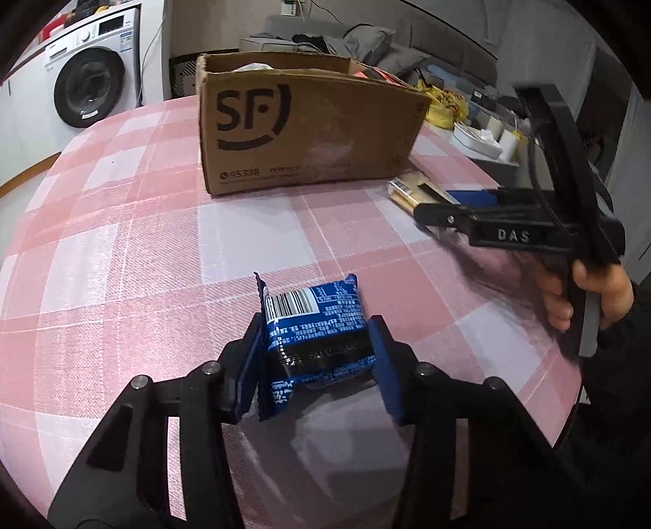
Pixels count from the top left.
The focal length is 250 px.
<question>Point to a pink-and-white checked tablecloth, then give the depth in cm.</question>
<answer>x=142, y=244, 16.8 cm</answer>
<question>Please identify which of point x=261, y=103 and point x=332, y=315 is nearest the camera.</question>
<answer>Point x=332, y=315.</answer>
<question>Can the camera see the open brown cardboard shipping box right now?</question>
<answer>Yes.</answer>
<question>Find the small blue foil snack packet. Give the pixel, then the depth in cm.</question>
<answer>x=315, y=326, 11.0 cm</answer>
